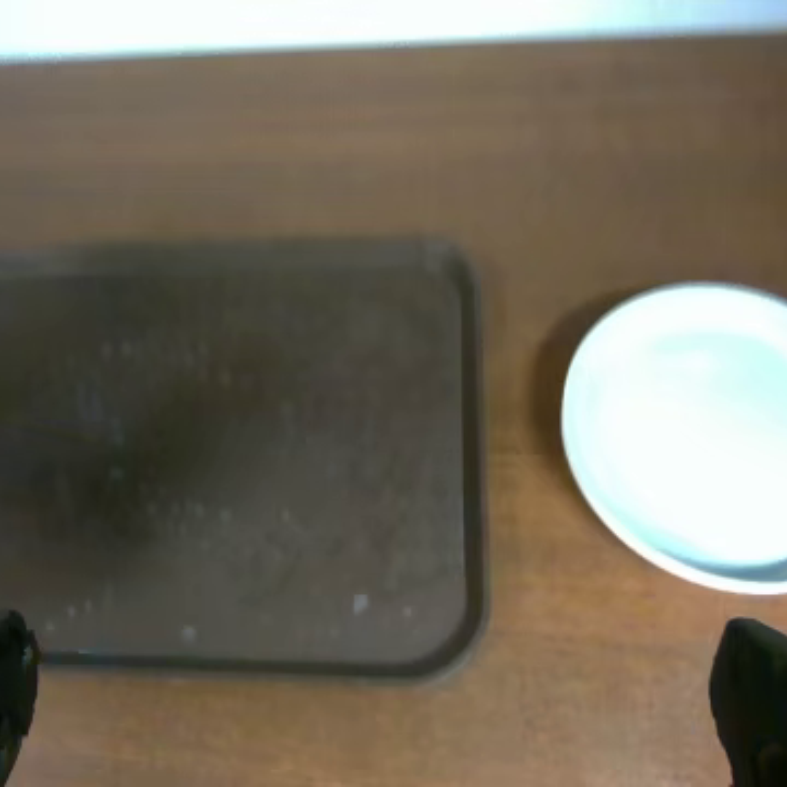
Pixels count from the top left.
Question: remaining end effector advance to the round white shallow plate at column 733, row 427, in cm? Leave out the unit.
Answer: 30.6

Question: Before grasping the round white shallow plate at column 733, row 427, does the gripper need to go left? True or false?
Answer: false

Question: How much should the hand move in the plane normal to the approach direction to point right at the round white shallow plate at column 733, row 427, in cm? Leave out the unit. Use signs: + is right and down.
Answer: 21.6, 12.5

